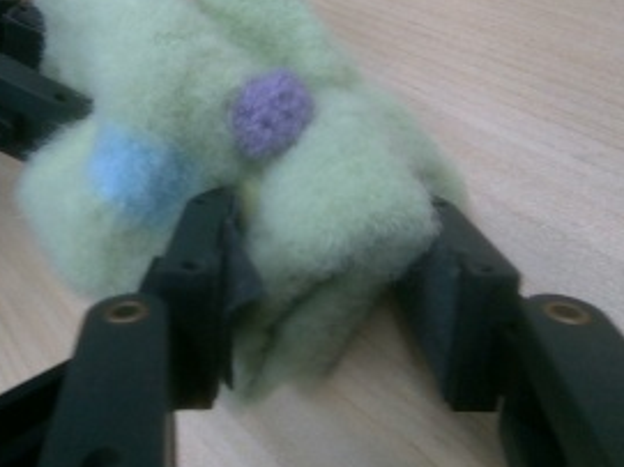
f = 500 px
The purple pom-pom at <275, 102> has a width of 0.016 meters.
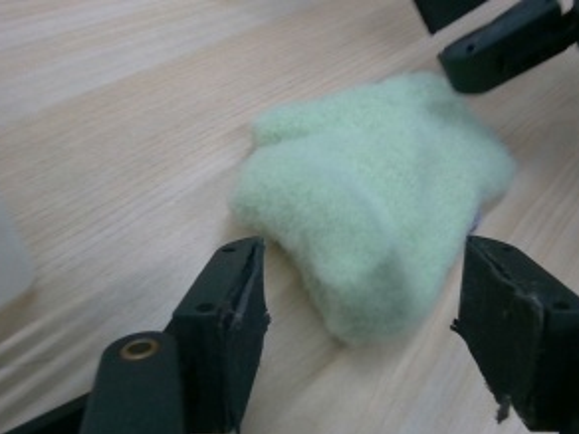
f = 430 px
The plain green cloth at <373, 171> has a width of 0.073 meters.
